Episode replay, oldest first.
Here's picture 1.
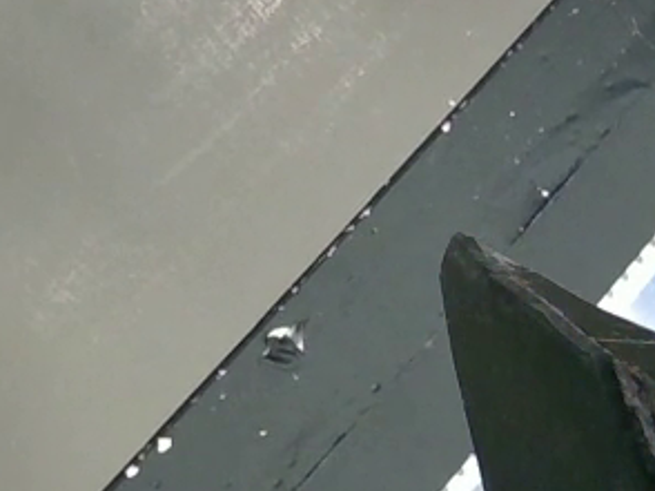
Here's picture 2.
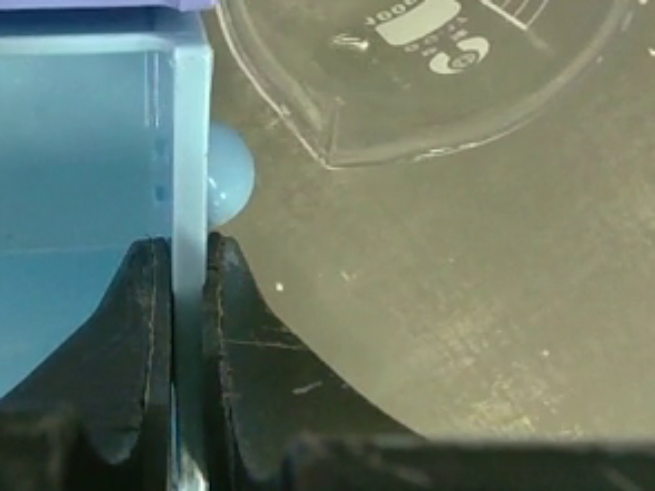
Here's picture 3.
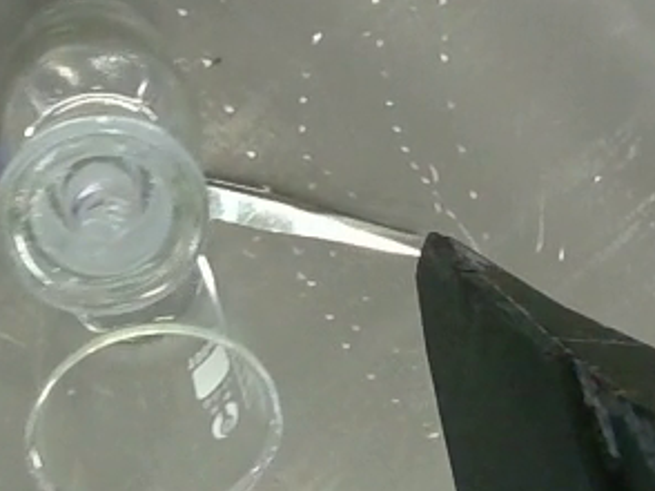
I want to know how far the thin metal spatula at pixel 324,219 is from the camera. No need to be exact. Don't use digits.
Ten inches
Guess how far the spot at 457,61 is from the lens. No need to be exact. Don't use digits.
Ten inches
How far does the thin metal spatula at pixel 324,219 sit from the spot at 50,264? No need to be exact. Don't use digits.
Five inches
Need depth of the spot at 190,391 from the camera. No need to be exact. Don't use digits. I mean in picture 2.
Four inches
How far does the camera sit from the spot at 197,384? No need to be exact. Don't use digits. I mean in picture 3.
Eleven inches
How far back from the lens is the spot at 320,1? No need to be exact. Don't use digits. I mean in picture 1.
Fifteen inches
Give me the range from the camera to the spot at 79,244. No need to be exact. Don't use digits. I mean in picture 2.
Seven inches
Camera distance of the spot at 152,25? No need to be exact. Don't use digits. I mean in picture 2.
Four inches
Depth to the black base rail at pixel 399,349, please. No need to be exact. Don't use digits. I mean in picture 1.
Sixteen inches
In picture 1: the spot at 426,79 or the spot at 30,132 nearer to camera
The spot at 30,132
